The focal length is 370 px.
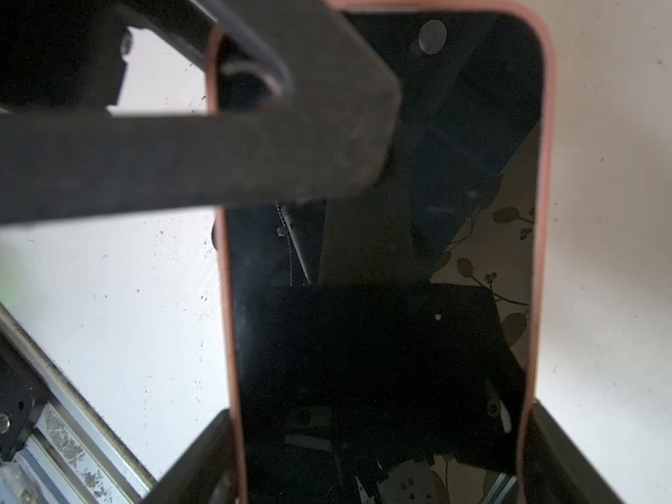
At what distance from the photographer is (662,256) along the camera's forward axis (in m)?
0.164

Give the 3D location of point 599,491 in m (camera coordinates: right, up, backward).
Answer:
(0.045, -0.038, -0.060)

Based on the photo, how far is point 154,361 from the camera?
28.2 cm

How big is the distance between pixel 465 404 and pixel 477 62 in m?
0.077

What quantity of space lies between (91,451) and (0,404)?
0.083m

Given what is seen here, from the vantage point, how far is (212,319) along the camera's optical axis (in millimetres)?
262

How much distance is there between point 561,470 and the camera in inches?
2.66

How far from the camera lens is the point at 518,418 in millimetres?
90

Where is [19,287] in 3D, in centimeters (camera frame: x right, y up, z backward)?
(-25.4, -2.5, -33.2)

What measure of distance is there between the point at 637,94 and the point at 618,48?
0.99 inches

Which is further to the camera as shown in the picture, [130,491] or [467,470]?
[130,491]

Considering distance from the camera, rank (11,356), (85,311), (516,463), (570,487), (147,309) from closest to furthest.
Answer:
(570,487), (516,463), (147,309), (85,311), (11,356)

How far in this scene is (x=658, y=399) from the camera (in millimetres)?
167

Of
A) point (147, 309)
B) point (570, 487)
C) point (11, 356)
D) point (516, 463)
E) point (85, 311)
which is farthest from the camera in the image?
point (11, 356)

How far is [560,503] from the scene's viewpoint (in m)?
0.068

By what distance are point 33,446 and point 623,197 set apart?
439mm

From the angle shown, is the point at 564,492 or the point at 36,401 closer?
the point at 564,492

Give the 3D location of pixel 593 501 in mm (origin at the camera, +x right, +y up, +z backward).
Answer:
(42, -38, -58)

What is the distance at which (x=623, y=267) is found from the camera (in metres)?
0.170

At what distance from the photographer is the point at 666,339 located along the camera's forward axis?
0.541 ft

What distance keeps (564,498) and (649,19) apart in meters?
0.214

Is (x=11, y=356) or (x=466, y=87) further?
(x=11, y=356)

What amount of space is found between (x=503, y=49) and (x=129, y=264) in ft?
0.947
